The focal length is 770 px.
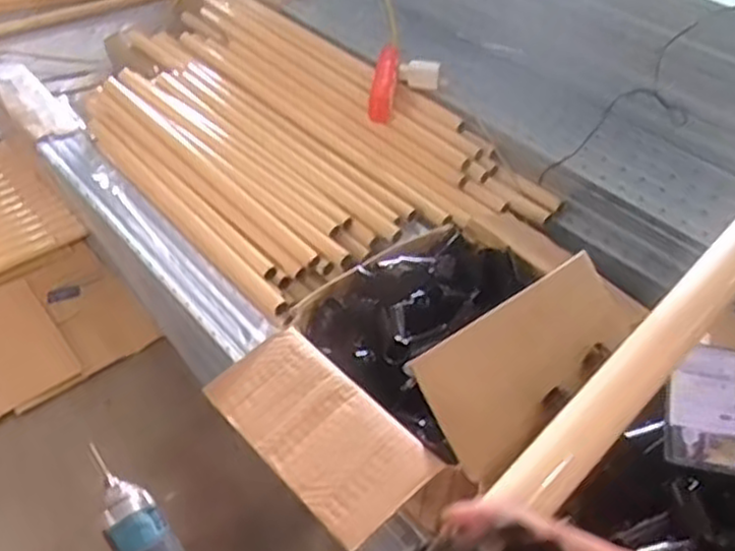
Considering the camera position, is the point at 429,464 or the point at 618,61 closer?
the point at 429,464

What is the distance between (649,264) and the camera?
1.217 meters

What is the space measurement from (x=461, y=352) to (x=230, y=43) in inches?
40.95

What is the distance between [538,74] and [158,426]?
2.901ft

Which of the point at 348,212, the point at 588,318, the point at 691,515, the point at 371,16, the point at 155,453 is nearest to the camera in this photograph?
the point at 691,515

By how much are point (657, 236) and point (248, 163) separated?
0.668 metres

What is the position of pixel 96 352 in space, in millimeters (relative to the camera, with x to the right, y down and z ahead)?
(-437, 124, 1219)

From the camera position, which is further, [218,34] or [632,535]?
[218,34]

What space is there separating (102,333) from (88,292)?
10.6 centimetres

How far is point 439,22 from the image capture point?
57.73 inches

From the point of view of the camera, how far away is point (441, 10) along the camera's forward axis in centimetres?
145.0

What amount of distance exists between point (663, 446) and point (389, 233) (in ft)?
1.789

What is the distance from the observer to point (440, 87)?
1.365 m

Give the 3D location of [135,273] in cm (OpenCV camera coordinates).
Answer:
(-36.7, -0.2, 120.3)

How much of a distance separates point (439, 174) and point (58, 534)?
78.8 cm

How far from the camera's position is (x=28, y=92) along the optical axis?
1439 millimetres

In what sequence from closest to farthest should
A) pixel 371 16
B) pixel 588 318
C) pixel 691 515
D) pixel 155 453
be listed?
pixel 691 515
pixel 588 318
pixel 155 453
pixel 371 16

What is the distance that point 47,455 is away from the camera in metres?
1.075

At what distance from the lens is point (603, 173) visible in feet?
4.035

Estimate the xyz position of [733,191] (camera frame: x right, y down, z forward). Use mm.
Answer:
(549, -126, 1183)

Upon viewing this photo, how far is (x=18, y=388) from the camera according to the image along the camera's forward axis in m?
1.157

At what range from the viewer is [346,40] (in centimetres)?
149.4

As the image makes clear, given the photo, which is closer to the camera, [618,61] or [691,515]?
[691,515]
